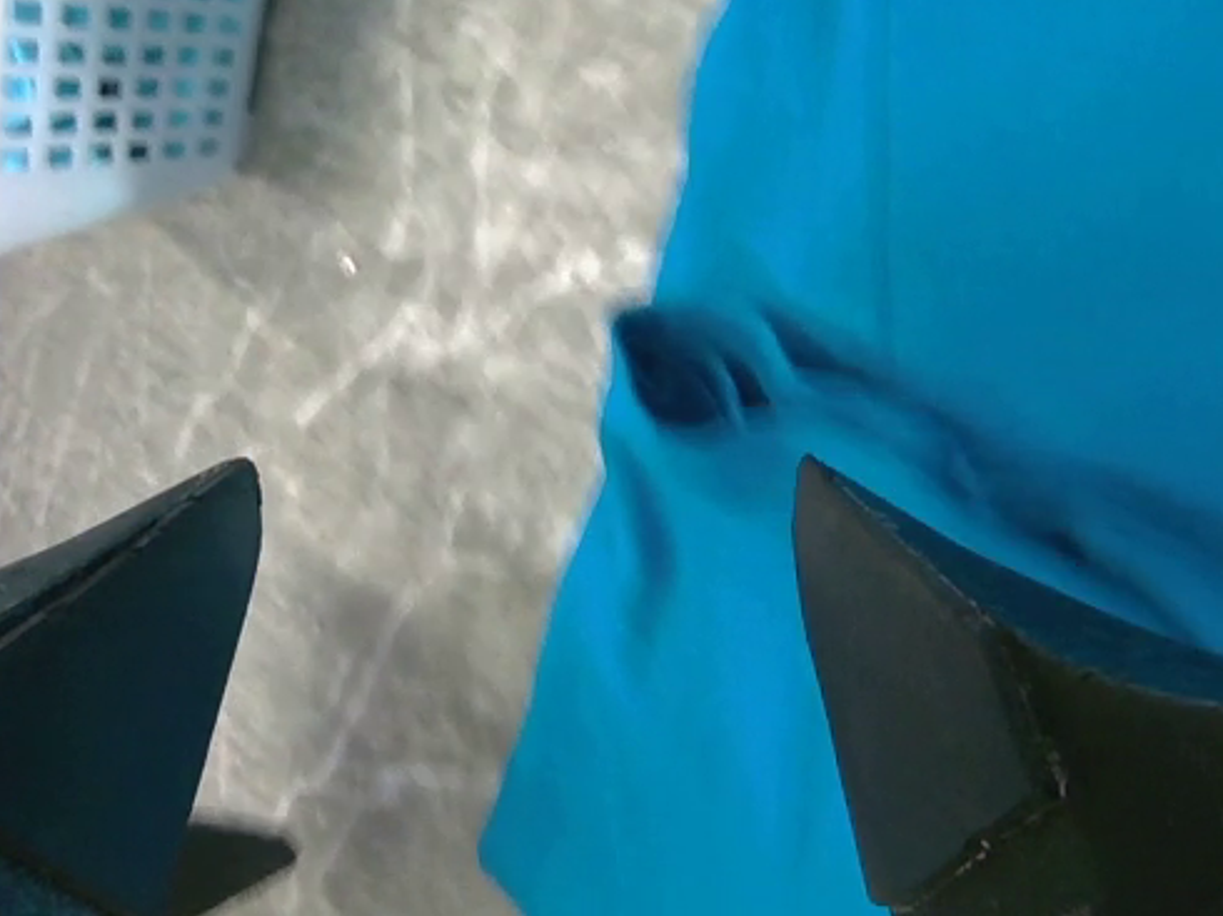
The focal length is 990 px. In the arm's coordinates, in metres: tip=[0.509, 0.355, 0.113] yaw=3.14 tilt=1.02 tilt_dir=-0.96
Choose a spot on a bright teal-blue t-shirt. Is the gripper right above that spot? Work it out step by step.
Bright teal-blue t-shirt: pixel (999, 253)
Where the gripper would land: (795, 420)
Error right in the picture ≈ 0.041 m
Error up in the picture ≈ 0.035 m
Picture right, in the arm's axes = (cos(yaw), sin(yaw)) = (cos(3.14), sin(3.14)) = (-1.000, 0.002)
Picture up, in the arm's axes = (-sin(yaw), cos(yaw)) = (-0.002, -1.000)
Move = error right * picture right + error up * picture up = 0.041 * (-1.000, 0.002) + 0.035 * (-0.002, -1.000) = (-0.041, -0.035) m
Target = tip + move = (0.509, 0.355) + (-0.041, -0.035) = (0.468, 0.320) m
Distance to move = sqrt((-0.041)^2 + (-0.035)^2) = 0.054 m
Lined up (within 0.02 m)? 0.054 >= 0.02, so no
